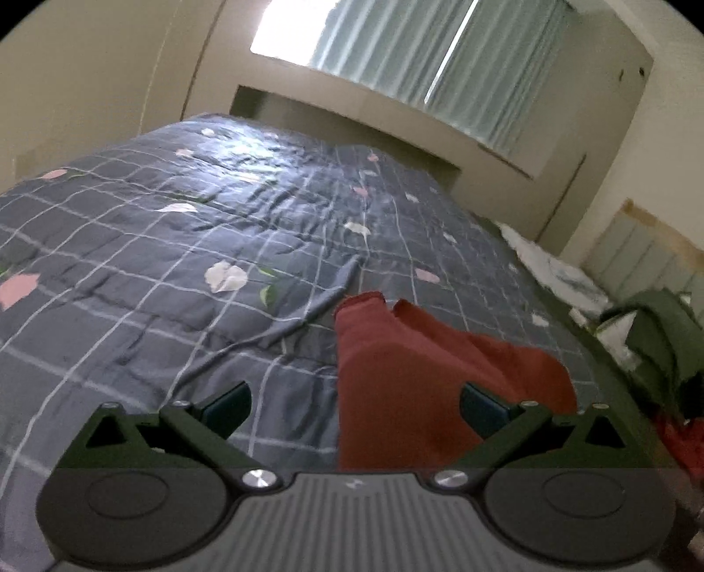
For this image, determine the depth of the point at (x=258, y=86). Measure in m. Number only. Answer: 1.404
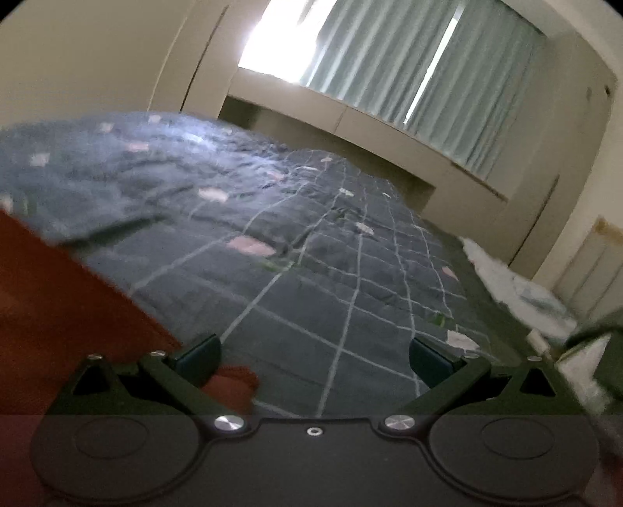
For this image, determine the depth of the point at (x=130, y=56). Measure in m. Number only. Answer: 1.063
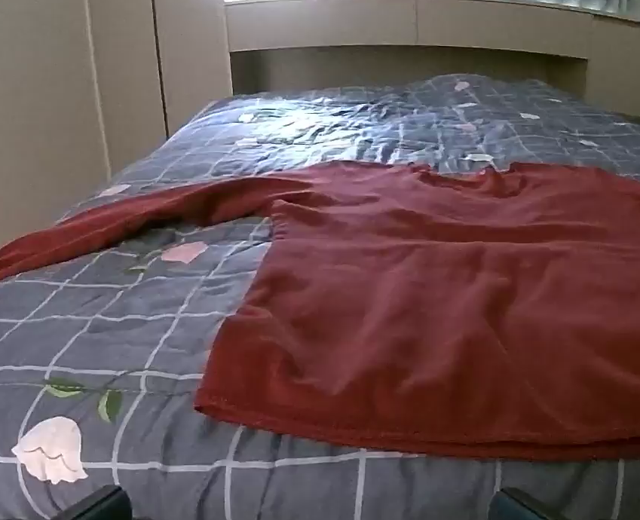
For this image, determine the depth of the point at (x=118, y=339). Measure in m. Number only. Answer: 0.359
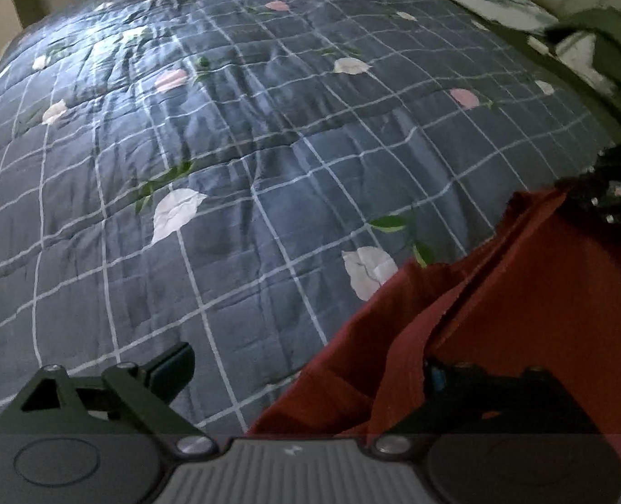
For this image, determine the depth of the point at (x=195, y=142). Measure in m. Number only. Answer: 0.291
